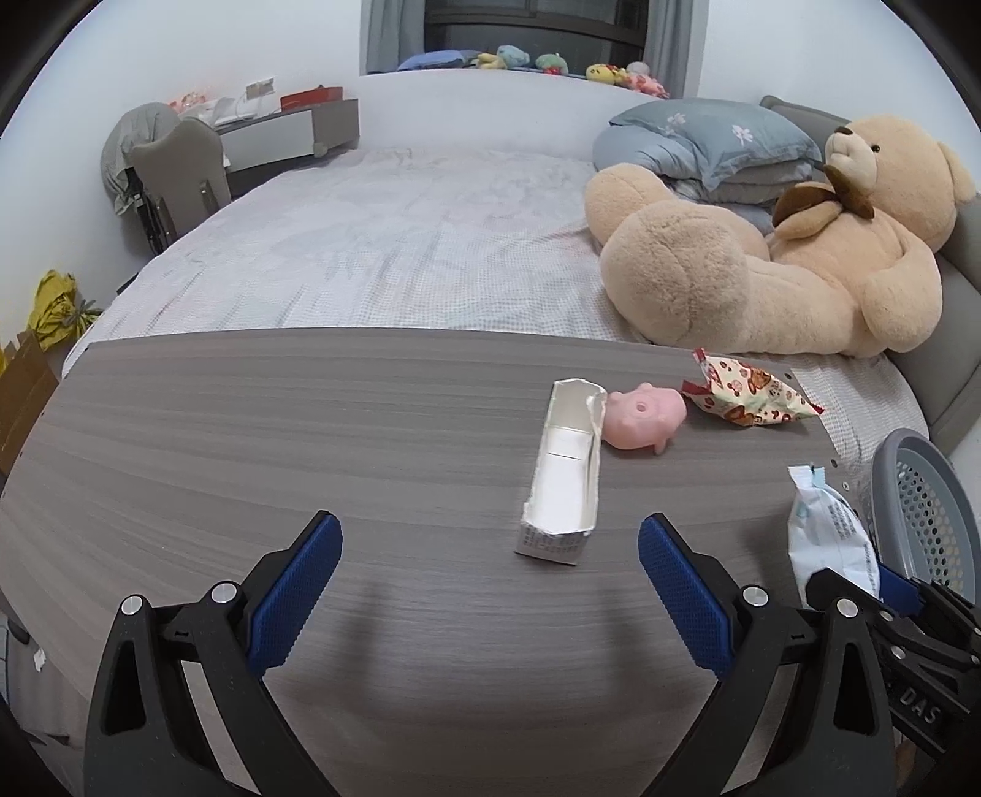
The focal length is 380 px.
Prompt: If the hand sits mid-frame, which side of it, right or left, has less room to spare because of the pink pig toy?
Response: right

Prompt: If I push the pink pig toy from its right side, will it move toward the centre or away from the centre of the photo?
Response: toward the centre

